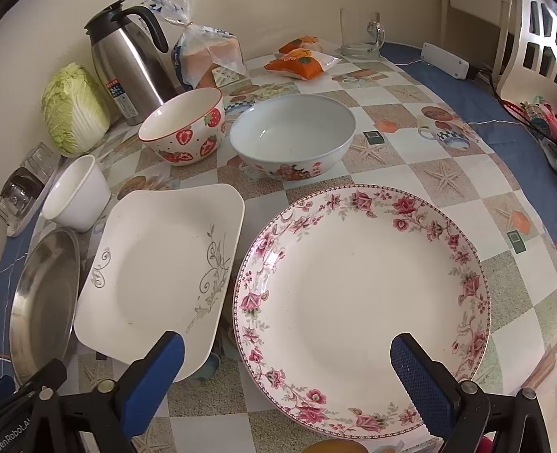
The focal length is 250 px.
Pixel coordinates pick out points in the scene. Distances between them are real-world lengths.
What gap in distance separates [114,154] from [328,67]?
1.326 ft

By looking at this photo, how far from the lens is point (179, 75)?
0.366 metres

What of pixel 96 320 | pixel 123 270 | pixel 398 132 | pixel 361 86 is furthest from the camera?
pixel 361 86

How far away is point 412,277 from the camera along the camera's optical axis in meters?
0.164

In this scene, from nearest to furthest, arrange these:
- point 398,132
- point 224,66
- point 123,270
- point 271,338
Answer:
point 271,338 < point 123,270 < point 398,132 < point 224,66

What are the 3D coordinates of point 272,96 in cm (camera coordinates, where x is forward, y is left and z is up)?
(35.1, 1.0, 20.4)

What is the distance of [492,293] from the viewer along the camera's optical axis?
14.5cm

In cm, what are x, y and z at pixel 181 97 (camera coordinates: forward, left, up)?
(29.1, 13.3, 18.2)

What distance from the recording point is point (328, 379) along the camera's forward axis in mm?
136

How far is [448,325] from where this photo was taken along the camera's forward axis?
13.7 cm

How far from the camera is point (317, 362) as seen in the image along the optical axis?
145 millimetres

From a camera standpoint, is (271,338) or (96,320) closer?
(271,338)

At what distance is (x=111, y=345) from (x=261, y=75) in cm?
47.4

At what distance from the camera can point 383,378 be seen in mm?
129

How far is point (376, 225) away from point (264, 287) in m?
0.101

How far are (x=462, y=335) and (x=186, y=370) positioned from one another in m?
0.191

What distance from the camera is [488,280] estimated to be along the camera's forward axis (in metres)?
0.152

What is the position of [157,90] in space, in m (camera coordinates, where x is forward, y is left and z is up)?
(0.397, 0.236, 0.275)

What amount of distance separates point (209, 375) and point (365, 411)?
0.113 metres

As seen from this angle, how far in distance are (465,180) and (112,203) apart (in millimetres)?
439

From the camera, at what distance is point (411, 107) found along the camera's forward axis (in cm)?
29.1

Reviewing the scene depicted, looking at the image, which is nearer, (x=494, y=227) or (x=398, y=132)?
(x=494, y=227)
